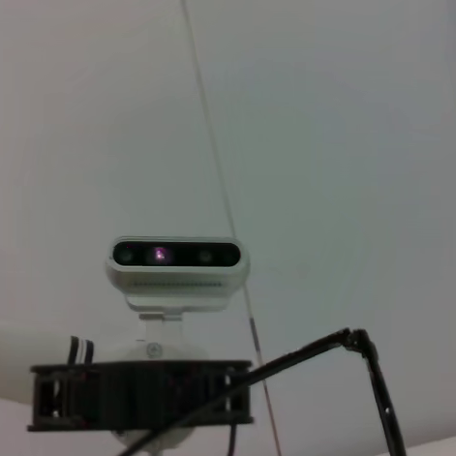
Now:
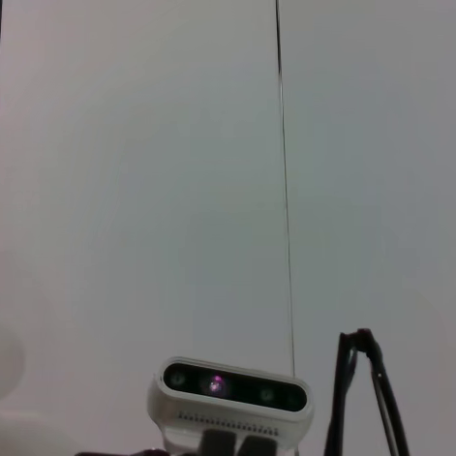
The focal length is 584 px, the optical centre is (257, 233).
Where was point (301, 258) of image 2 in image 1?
[230, 136]
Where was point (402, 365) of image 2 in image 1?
[337, 221]
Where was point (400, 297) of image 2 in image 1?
[329, 159]
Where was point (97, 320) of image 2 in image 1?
[40, 229]
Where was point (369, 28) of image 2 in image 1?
out of view
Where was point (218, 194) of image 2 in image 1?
[135, 82]
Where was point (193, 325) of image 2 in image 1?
[136, 218]
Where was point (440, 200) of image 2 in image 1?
[357, 56]
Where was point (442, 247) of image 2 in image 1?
[363, 103]
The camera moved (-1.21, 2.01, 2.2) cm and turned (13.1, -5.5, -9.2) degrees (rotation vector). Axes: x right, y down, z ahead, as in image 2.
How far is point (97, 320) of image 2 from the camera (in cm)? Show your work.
Match in image 1: (40, 229)
Lens distortion: small
Without the rotation = (40, 229) rotated by (-13.1, 5.5, 9.2) degrees = (91, 332)
Parallax in y = 332 − 320 = 12 px
Pixels from centre = 332 − 233 = 99 px
Depth = (focal length × move down − pixels from centre × move ahead) ÷ parallax = (584 × 2.01 − 99 × 2.2) ÷ 12 = (1173.84 − 217.8) ÷ 12 = 956.04 ÷ 12 = 79.7 cm
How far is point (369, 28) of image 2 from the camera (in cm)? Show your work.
Match in image 1: out of view, so can't triangulate
Depth by eye ≈ 86.9 cm
